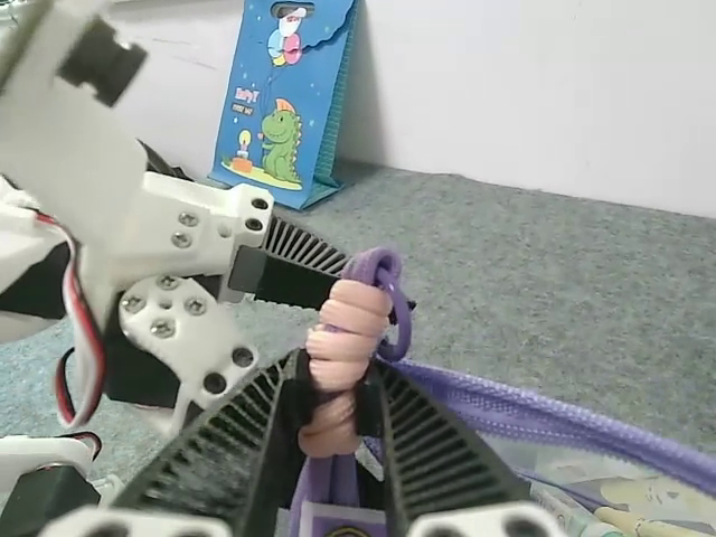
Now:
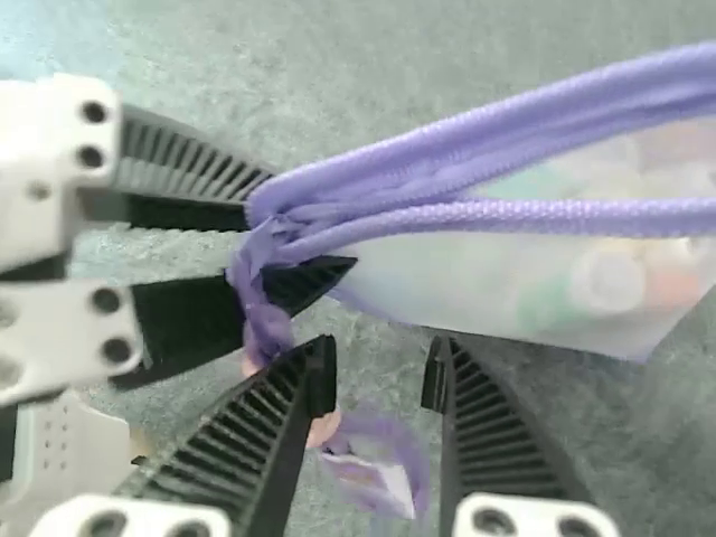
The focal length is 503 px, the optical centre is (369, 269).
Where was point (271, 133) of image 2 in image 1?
hidden
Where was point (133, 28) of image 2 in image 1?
hidden
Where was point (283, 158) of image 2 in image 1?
hidden
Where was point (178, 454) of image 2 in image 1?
on the gripper
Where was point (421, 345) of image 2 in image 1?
hidden
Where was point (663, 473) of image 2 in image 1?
out of view
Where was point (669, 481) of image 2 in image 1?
out of view
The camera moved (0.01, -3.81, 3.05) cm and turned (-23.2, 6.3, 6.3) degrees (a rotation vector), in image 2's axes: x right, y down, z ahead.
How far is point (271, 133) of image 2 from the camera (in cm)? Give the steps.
In image 1: hidden, so can't triangulate
Depth by eye ≈ 40.7 cm
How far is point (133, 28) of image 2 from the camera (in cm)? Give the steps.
In image 1: hidden, so can't triangulate
Depth by eye ≈ 51.2 cm
